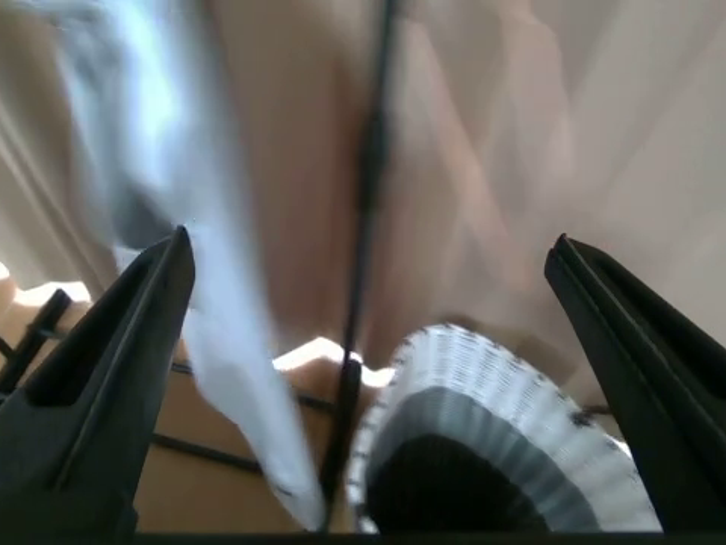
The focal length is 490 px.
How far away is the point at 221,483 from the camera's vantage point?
990 mm

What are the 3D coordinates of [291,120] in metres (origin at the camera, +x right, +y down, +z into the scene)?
(-0.090, -0.188, 0.610)

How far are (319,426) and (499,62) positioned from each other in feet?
2.659

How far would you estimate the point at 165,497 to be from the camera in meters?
0.965

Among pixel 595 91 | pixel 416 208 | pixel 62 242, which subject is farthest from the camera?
pixel 62 242

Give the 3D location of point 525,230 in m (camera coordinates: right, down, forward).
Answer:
(0.238, -0.060, 0.736)

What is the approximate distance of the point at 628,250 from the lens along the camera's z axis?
0.740 m

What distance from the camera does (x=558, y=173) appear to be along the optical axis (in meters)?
0.640

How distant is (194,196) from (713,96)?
54.7 cm

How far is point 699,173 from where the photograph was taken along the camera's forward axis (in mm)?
615

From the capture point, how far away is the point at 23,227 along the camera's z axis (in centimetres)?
105.4

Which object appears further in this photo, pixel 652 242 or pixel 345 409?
pixel 345 409

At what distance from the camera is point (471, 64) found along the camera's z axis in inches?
20.80

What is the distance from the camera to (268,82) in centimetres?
56.5

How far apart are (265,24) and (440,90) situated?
203 millimetres

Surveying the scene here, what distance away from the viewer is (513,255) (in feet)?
2.581

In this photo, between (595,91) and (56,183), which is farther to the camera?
(56,183)

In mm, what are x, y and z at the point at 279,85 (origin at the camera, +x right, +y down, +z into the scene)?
(-98, -218, 571)

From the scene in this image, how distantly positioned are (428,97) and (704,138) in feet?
1.036

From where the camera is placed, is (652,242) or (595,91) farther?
(652,242)

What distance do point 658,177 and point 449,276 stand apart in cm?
33.3

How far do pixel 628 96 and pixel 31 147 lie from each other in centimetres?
81.8

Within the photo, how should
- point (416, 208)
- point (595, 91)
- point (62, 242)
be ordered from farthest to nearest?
point (62, 242), point (416, 208), point (595, 91)
